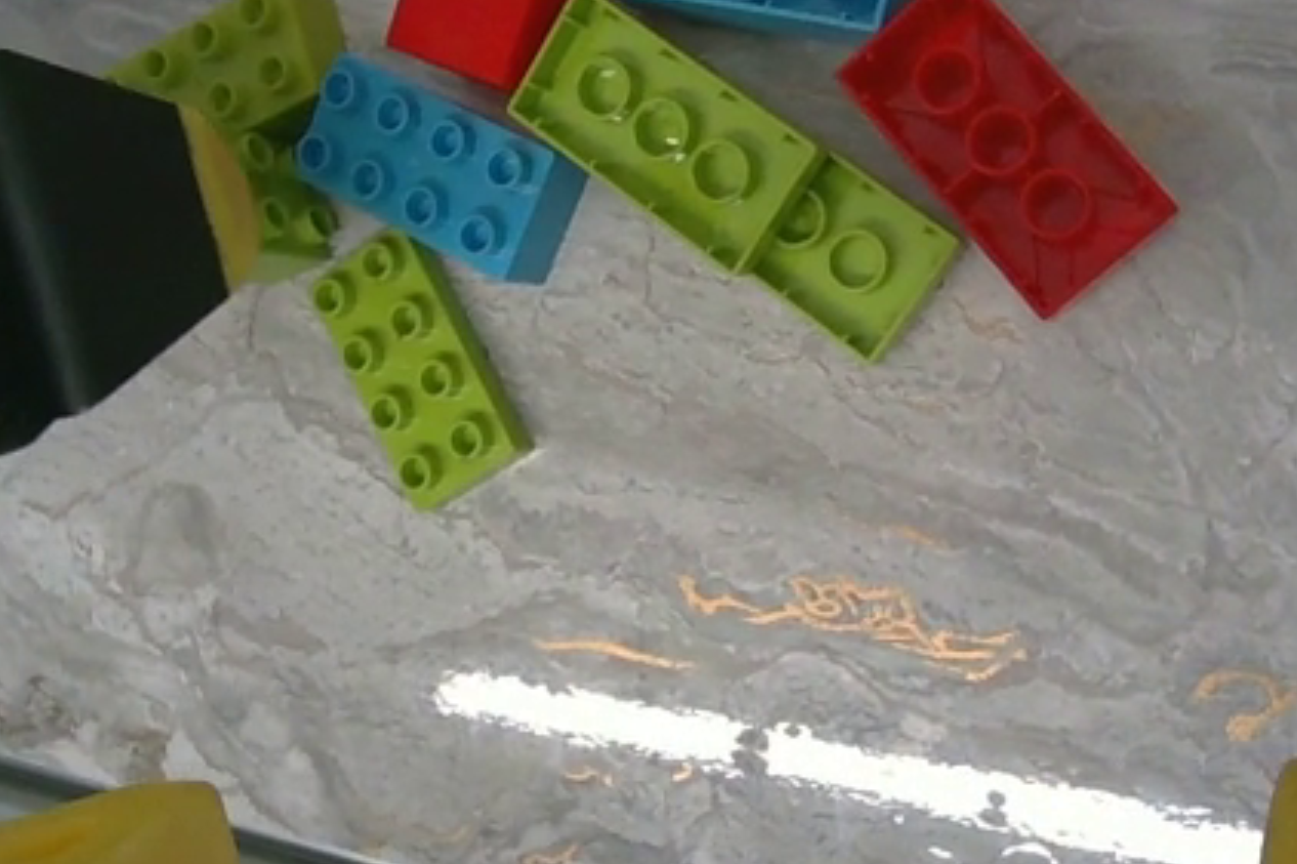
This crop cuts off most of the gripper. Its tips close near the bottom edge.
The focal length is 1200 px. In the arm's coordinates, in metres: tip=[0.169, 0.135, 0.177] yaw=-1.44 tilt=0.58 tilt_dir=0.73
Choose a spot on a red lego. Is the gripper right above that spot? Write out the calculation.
Red lego: pixel (1055, 201)
Going straight down, the gripper lands at: (1025, 560)
Gap right in the image ≈ 0.010 m
Gap up in the image ≈ 0.070 m
Image right, in the arm's axes = (cos(yaw), sin(yaw)) = (cos(-1.44), sin(-1.44)) = (0.130, -0.991)
Image up, in the arm's axes = (-sin(yaw), cos(yaw)) = (0.991, 0.130)
Move = gap right * image right + gap up * image up = 0.010 * (0.130, -0.991) + 0.070 * (0.991, 0.130) = (0.071, -0.001) m
Target = tip + move = (0.169, 0.135) + (0.071, -0.001) = (0.240, 0.134) m
Length of the move = sqrt(0.071^2 + (-0.001)^2) = 0.071 m
Lined up (within 0.02 m)? 0.071 >= 0.02, so no
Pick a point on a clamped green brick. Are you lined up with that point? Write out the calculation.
Clamped green brick: pixel (447, 425)
Going straight down, the gripper lands at: (1025, 560)
Gap right in the image ≈ -0.131 m
Gap up in the image ≈ 0.030 m
Image right, in the arm's axes = (cos(yaw), sin(yaw)) = (cos(-1.44), sin(-1.44)) = (0.130, -0.991)
Image up, in the arm's axes = (-sin(yaw), cos(yaw)) = (0.991, 0.130)
Move = gap right * image right + gap up * image up = -0.131 * (0.130, -0.991) + 0.030 * (0.991, 0.130) = (0.013, 0.134) m
Target = tip + move = (0.169, 0.135) + (0.013, 0.134) = (0.182, 0.269) m
Length of the move = sqrt(0.013^2 + 0.134^2) = 0.135 m
Lined up (within 0.02 m)? 0.135 >= 0.02, so no
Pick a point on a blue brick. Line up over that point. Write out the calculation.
Blue brick: pixel (474, 189)
Going straight down, the gripper lands at: (1025, 560)
Gap right in the image ≈ -0.115 m
Gap up in the image ≈ 0.083 m
Image right, in the arm's axes = (cos(yaw), sin(yaw)) = (cos(-1.44), sin(-1.44)) = (0.130, -0.991)
Image up, in the arm's axes = (-sin(yaw), cos(yaw)) = (0.991, 0.130)
Move = gap right * image right + gap up * image up = -0.115 * (0.130, -0.991) + 0.083 * (0.991, 0.130) = (0.067, 0.125) m
Target = tip + move = (0.169, 0.135) + (0.067, 0.125) = (0.236, 0.260) m
Length of the move = sqrt(0.067^2 + 0.125^2) = 0.142 m
Lined up before moving (within 0.02 m)? 0.142 >= 0.02, so no
